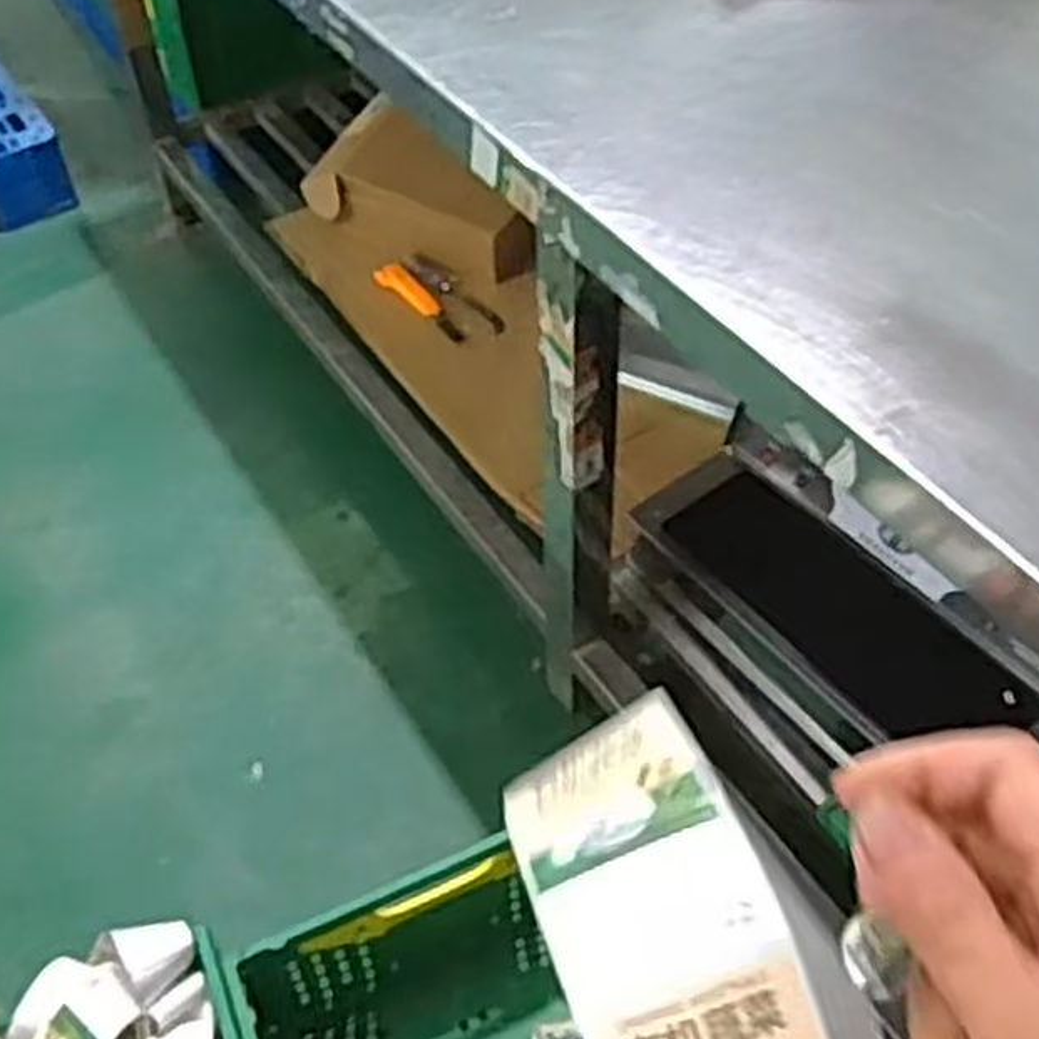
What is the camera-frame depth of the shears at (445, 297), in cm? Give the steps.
Edge pixels: (400, 260), (499, 335)
Real size across the view: about 17.3 cm
Apparent size = sqrt((499 - 400)^2 + (335 - 260)^2) = 124 px
Focal length: about 1220 px
Depth = focal length * real size / apparent size = 1220 * 17.3 / 124 = 170.2 cm
